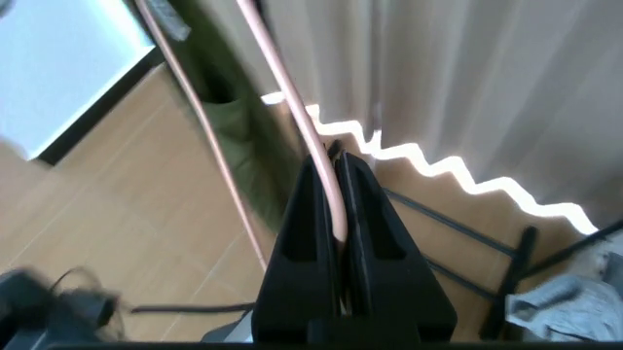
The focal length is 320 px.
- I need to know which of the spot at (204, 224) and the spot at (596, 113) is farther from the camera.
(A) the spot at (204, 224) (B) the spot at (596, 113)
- A
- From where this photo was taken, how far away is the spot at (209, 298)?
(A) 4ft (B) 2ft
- A
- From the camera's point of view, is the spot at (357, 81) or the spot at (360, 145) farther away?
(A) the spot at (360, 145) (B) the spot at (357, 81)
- A
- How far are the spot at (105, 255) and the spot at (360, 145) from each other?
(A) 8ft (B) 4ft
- B
